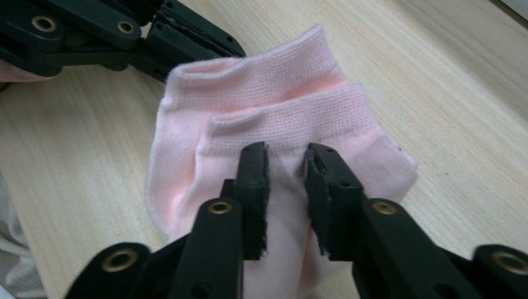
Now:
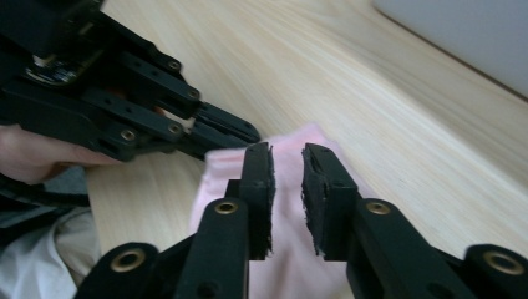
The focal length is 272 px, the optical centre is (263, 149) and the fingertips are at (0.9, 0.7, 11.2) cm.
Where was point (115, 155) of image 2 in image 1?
[20, 60]
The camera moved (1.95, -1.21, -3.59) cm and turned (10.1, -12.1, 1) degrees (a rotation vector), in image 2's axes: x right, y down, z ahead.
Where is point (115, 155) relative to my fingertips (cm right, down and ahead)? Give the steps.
Same point in image 1: (20, 60)
Lens distortion: small
Corrected for the turn = (20, 60) rotated by (-10.1, 12.1, -1) degrees = (113, 122)
Parallax in y = 122 - 155 = -33 px
Pixels from centre = 122 - 149 = -27 px
Depth = (focal length · move down - pixels from centre · move ahead) / parallax = (272 · (-1.21) - (-27) · (-3.59)) / (-33) = (-329.12 - 96.93) / (-33) = -426.05 / (-33) = 12.9 cm
Right of the camera = (x - centre x) · depth / focal length = (115 - 263) · 12.9 / 272 = -7.0 cm
Down from the camera = (y - centre y) · depth / focal length = (155 - 149) · 12.9 / 272 = 0.3 cm
From the fingertips = (right, down, depth) - fingertips = (-7.0, 0.3, 12.9) - (0.9, 0.7, 11.2) = (-7.9, -0.4, 1.7) cm
If I closed now, would that point be between the fingertips? no
